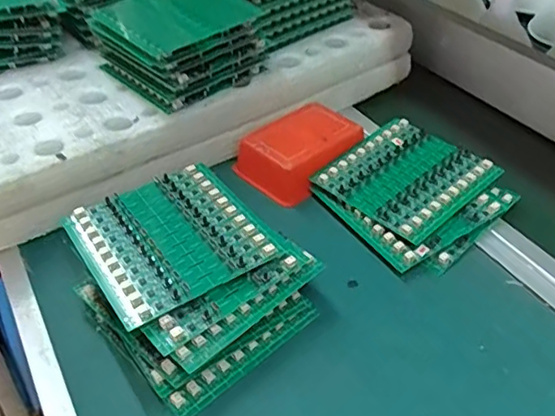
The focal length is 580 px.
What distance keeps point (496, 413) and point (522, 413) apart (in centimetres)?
1.8

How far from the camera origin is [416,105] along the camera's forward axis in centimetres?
75.7

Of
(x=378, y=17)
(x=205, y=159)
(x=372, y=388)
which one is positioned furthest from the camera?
(x=378, y=17)

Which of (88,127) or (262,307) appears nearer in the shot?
(262,307)

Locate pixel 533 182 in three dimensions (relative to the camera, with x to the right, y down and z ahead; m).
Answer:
(0.310, -0.031, 0.699)

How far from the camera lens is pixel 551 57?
2.632 ft

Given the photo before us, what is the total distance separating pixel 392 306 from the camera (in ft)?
1.609

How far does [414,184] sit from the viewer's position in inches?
22.24

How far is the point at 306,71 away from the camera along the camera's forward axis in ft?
2.197

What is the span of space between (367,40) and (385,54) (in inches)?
1.29

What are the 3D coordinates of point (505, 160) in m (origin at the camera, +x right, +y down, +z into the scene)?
(0.283, -0.059, 0.715)

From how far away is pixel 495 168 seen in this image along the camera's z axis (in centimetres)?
58.1

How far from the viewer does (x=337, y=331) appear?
469 mm

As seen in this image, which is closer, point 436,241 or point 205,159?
point 436,241

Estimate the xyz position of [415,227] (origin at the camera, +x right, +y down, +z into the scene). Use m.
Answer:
(0.125, 0.018, 0.526)

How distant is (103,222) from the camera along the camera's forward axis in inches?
18.90

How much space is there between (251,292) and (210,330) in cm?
4.4

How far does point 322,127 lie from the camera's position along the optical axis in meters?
0.624

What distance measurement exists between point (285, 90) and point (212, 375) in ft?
1.140

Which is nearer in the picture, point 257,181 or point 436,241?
point 436,241

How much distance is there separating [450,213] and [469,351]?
141 millimetres

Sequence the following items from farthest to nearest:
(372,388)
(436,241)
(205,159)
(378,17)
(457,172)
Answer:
(378,17) → (205,159) → (457,172) → (436,241) → (372,388)

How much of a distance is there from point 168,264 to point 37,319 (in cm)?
13.3
